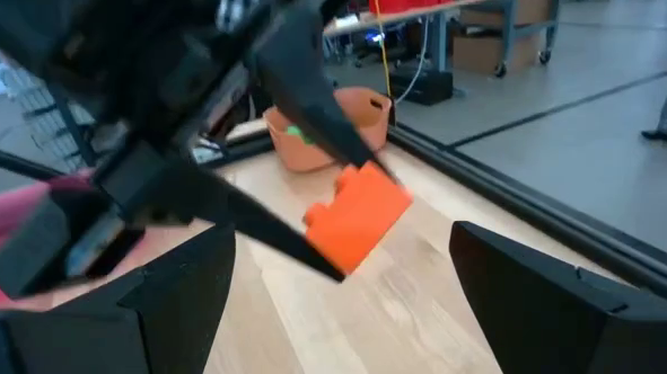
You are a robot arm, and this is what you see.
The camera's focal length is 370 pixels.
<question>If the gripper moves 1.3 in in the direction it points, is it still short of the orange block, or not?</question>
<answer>no</answer>
